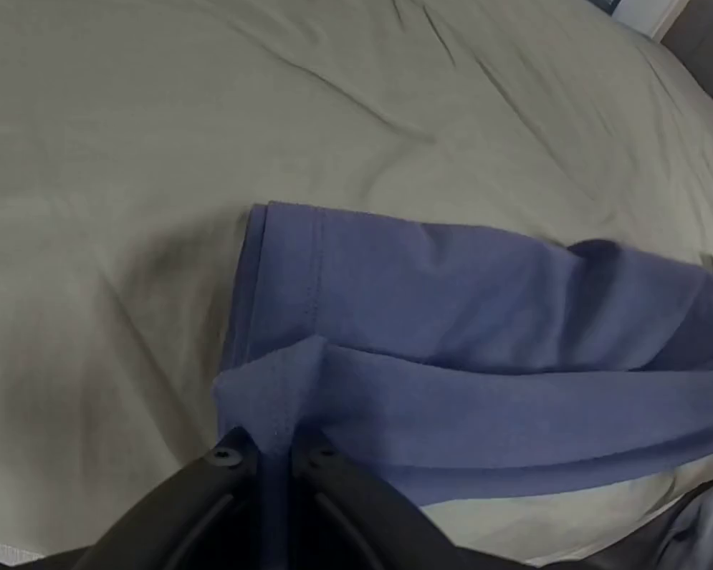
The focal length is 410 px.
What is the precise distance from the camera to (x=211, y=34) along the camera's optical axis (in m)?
0.22

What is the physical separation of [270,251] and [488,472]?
0.397 feet

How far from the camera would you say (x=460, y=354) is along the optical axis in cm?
16.2

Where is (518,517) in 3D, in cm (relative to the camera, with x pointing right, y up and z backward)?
(8.2, -11.1, -17.1)

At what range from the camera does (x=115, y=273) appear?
5.33 inches

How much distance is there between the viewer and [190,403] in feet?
0.42

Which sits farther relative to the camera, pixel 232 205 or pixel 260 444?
pixel 232 205

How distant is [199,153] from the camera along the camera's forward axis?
0.17 meters

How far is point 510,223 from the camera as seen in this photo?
0.23 metres

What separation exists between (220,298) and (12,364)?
0.272 feet

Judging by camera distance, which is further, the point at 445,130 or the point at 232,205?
the point at 445,130

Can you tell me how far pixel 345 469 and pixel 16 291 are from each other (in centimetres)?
13.3

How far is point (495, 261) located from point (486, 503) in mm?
108

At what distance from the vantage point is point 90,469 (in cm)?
10.4

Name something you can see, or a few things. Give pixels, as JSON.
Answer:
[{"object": "blue hem", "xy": [279, 369]}]

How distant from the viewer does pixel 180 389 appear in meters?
0.13

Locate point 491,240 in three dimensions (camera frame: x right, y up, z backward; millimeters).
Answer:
(63, 19, -184)

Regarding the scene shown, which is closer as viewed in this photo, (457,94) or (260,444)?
(260,444)
